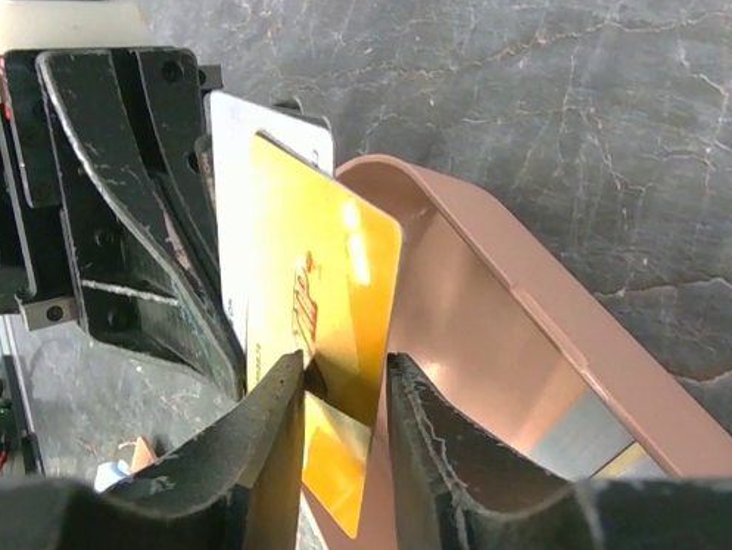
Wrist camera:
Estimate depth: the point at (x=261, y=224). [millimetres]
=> Somewhere near 152 mm.
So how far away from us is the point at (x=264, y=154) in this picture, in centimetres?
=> It's 14.3 cm away.
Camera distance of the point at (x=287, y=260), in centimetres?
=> Somewhere near 14.6 cm.
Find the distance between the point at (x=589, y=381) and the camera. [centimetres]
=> About 12.9 cm from the camera.
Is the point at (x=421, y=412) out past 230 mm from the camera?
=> No.
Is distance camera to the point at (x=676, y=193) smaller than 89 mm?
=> No.
